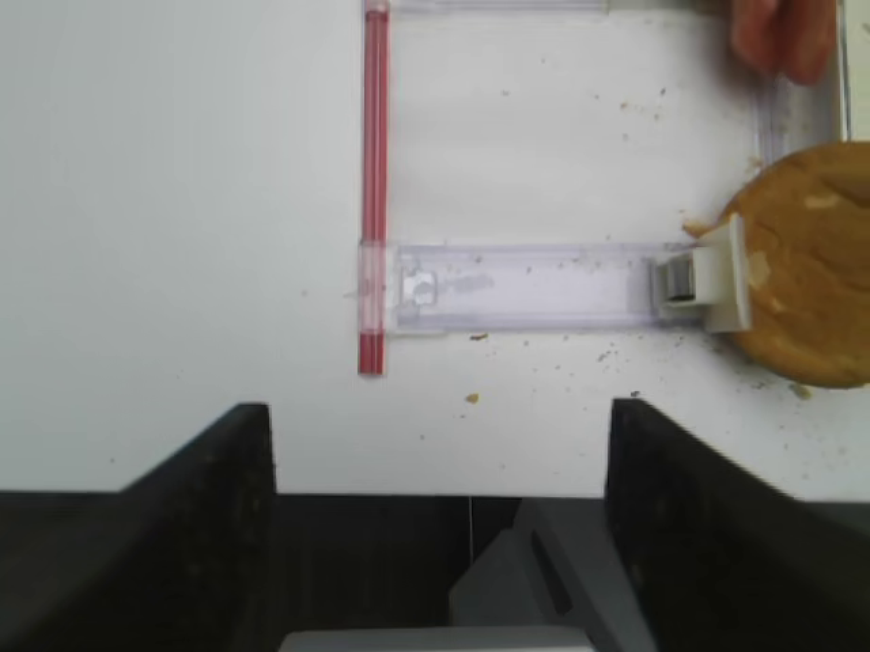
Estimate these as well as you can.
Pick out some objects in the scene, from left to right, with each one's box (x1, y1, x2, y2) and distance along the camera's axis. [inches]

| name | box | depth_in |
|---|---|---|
| red stick | [359, 10, 389, 375] | 10.9 |
| clear plastic rail | [360, 244, 701, 334] | 11.0 |
| white plastic clip | [657, 213, 752, 333] | 9.1 |
| brown round cookie | [723, 143, 870, 387] | 9.5 |

